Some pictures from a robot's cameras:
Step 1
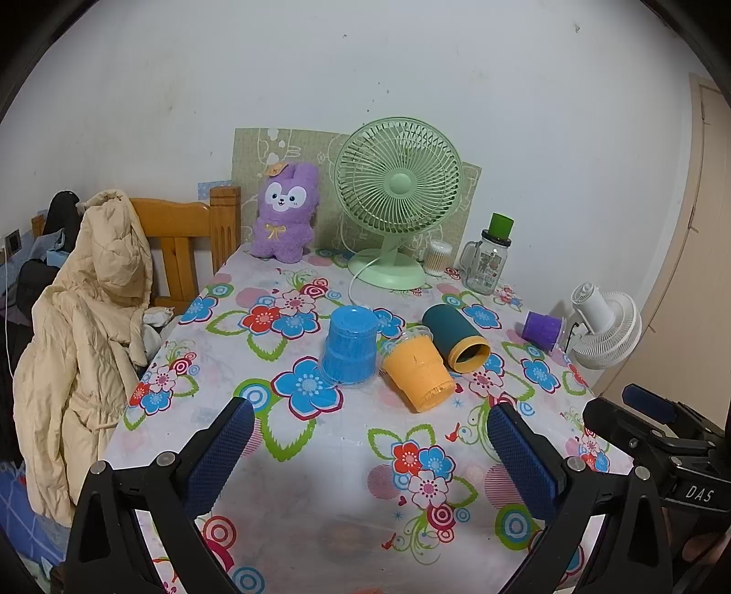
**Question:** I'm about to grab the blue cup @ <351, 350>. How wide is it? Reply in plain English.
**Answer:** Best guess: 2.3 inches.

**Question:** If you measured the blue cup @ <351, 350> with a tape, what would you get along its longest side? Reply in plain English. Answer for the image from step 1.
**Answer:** About 3.7 inches.

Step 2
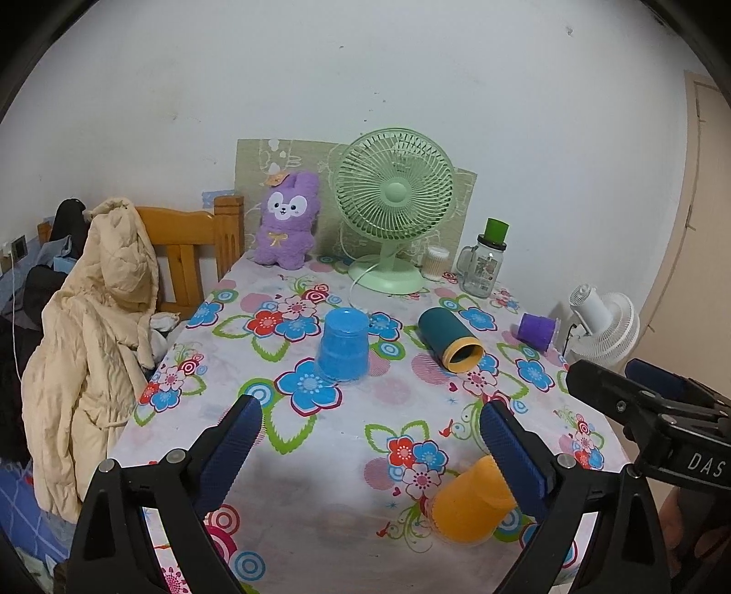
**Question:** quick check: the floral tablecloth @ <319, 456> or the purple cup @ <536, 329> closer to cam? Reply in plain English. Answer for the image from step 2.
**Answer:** That would be the floral tablecloth.

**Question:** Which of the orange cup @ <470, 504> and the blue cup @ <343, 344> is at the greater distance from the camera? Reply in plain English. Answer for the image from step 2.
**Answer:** That's the blue cup.

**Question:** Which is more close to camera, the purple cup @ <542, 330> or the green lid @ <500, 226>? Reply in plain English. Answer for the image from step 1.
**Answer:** The purple cup sits closer.

